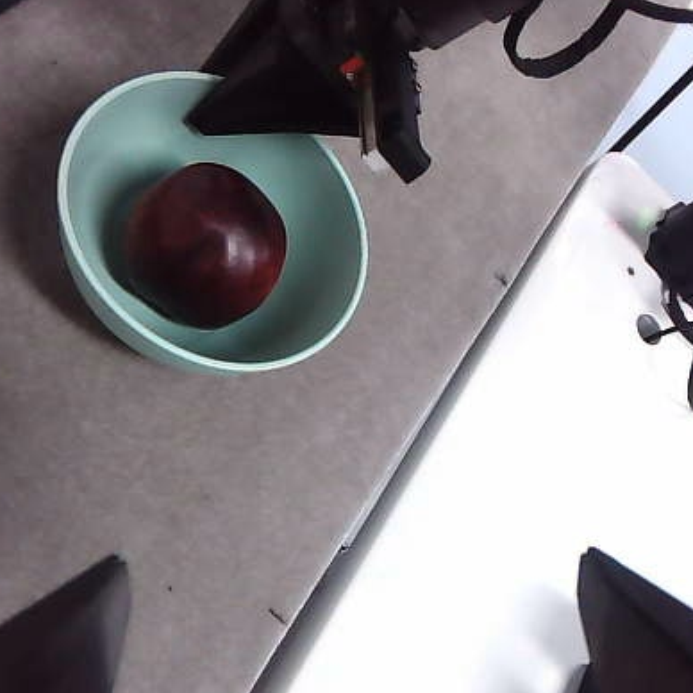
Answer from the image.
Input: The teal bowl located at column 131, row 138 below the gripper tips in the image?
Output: no
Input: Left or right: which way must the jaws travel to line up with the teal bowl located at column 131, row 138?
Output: left
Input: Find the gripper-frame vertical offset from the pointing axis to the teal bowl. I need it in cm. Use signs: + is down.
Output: -4.8
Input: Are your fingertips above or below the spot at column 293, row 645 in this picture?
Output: above
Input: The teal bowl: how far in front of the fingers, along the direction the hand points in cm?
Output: 23.0
